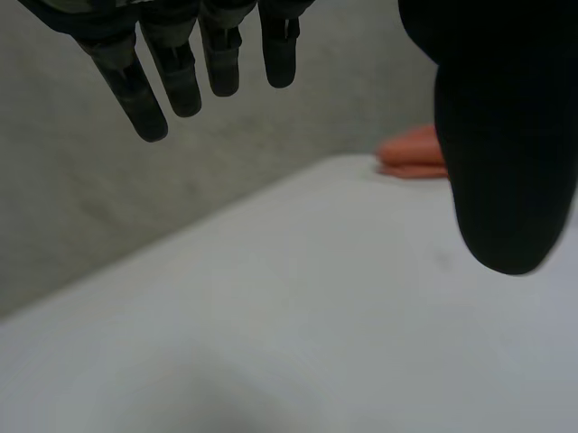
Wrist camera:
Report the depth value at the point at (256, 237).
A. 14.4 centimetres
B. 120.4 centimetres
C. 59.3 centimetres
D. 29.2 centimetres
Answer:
C.
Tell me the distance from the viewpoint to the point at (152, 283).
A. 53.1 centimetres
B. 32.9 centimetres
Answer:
A.
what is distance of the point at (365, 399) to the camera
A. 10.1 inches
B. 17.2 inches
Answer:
A.
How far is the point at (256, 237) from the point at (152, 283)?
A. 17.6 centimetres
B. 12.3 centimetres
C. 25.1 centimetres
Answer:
A.
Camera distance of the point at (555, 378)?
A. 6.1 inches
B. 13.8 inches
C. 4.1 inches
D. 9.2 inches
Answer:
D.
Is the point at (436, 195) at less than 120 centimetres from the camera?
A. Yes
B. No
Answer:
A.
